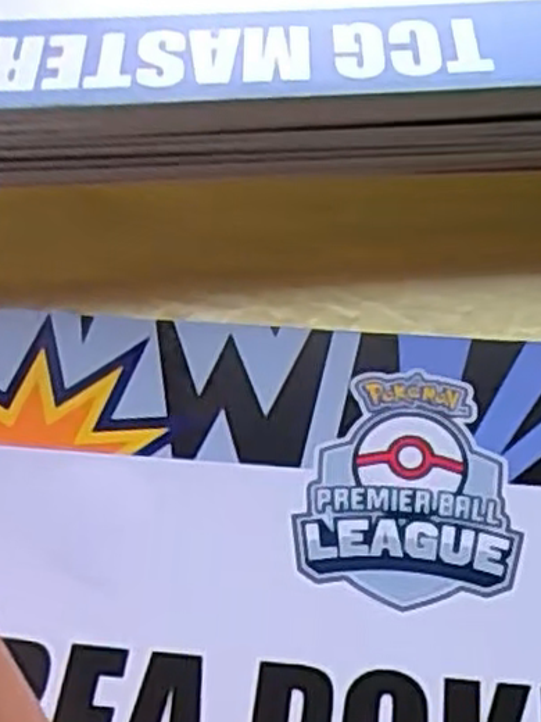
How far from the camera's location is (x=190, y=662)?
0.418 metres

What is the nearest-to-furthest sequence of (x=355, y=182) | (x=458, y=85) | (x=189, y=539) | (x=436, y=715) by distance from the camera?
(x=436, y=715), (x=189, y=539), (x=458, y=85), (x=355, y=182)

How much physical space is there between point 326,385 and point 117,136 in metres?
0.189

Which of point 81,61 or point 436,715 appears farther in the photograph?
point 81,61

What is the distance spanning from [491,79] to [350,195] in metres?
0.111

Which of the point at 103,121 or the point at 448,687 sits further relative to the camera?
the point at 103,121

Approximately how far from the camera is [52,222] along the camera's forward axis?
558 millimetres

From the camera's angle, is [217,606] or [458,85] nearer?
[217,606]

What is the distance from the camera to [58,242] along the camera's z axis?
55.8cm

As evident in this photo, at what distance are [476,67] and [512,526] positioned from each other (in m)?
0.256

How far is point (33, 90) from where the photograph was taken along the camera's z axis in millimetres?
507

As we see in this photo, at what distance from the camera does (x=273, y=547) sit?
441mm

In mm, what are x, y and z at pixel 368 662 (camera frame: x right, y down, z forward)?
(44, 131, 411)

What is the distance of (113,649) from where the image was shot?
1.392ft

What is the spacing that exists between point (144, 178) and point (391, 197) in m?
0.152

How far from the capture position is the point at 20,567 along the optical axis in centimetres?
44.4

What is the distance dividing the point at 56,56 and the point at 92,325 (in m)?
0.161

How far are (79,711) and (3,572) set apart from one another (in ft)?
0.239

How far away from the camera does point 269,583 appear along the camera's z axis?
17.00 inches

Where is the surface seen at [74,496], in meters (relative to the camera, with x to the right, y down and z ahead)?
(-0.095, 0.064, 0.462)

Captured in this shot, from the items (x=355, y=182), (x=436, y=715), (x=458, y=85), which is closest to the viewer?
(x=436, y=715)

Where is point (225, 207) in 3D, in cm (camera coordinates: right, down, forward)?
(-2.7, -9.5, 55.0)

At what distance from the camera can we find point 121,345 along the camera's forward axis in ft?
1.659
